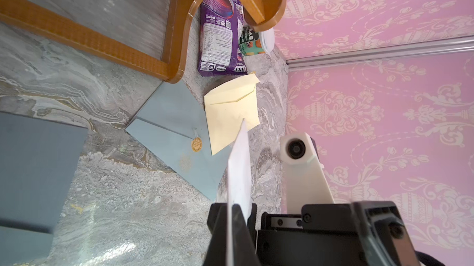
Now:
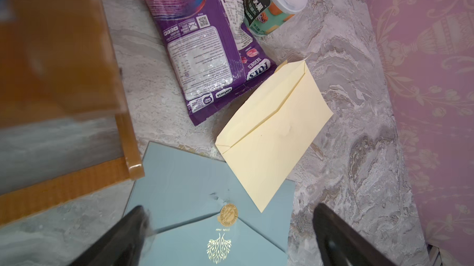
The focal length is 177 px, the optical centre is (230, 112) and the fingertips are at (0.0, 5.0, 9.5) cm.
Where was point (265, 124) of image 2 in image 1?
[229, 104]
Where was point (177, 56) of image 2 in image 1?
[207, 32]
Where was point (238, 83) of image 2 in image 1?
[229, 69]
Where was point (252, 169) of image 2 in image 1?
[216, 125]
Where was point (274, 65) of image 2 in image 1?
[246, 72]
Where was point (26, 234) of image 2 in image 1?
[88, 73]
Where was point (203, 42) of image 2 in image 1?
[224, 34]
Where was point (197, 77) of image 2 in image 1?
[213, 50]
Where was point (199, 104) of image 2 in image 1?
[205, 66]
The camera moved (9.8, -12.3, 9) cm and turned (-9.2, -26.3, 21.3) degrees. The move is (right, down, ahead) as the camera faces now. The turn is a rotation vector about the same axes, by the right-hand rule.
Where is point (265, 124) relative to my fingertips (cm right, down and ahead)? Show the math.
Match in image 1: (229, 104)
Lens distortion: small
With the camera's turn undone = (229, 104) rotated by (9.2, 26.3, -21.3) degrees = (306, 57)
Disparity in y = 57 - 124 = -67 px
Pixels from centre = 57 - 112 = -55 px
Depth = (focal length * move down - pixels from centre * move ahead) / disparity = (177 * (-12.3) - (-55) * 9) / (-67) = (-2177.1 - (-495)) / (-67) = -1682.1 / (-67) = 25.1 cm
Right of the camera ~ 4.9 cm
Down from the camera ~ 1.5 cm
From the fingertips = (right, down, depth) - fingertips = (4.9, 1.5, 25.1) - (0.0, 5.0, 9.5) = (4.9, -3.5, 15.6) cm
Would closing now pinch that exact spot? no
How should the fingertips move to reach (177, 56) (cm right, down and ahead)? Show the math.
Match in image 1: (207, 32)
Lens distortion: small
With the camera's turn undone = (207, 32) rotated by (9.2, 26.3, -21.3) degrees = (253, -6)
Disparity in x = 253 - 177 = 76 px
Pixels from centre = 253 - 230 = 23 px
Depth = (focal length * move right - pixels from centre * move ahead) / disparity = (177 * 9.8 - 23 * 9) / 76 = (1734.6 - 207) / 76 = 1527.6 / 76 = 20.1 cm
Right of the camera ~ -6.0 cm
Down from the camera ~ -6.0 cm
From the fingertips = (right, down, depth) - fingertips = (-6.0, -6.0, 20.1) - (0.0, 5.0, 9.5) = (-6.0, -11.0, 10.6) cm
Would closing now pinch that exact spot? no
